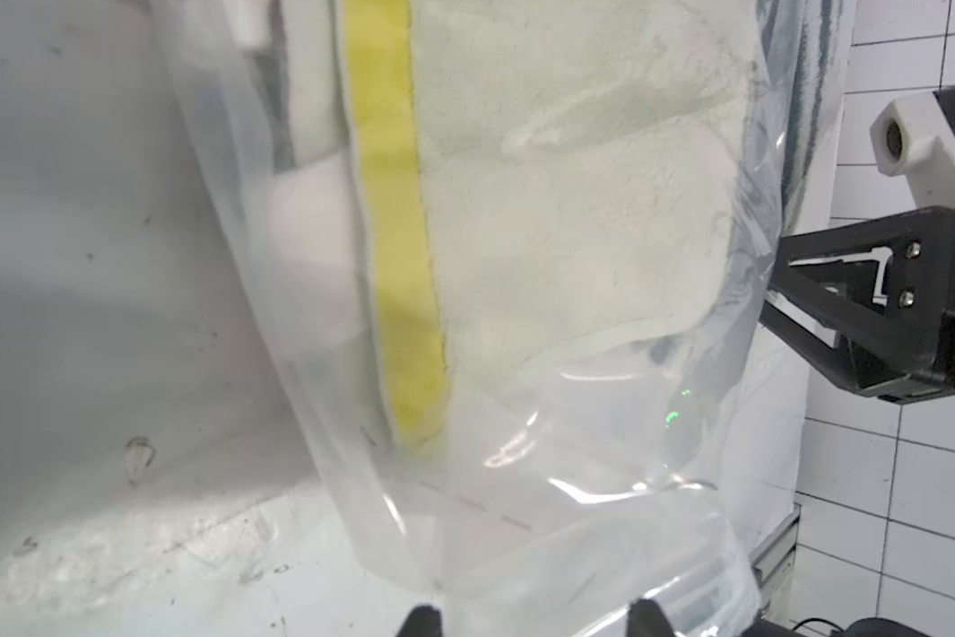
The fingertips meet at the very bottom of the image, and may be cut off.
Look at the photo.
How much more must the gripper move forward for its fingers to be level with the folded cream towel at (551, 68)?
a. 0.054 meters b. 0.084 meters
b
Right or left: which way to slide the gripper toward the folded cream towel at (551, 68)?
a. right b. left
a
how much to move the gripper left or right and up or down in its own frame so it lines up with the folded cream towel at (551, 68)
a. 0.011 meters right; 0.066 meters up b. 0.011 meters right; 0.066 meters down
a
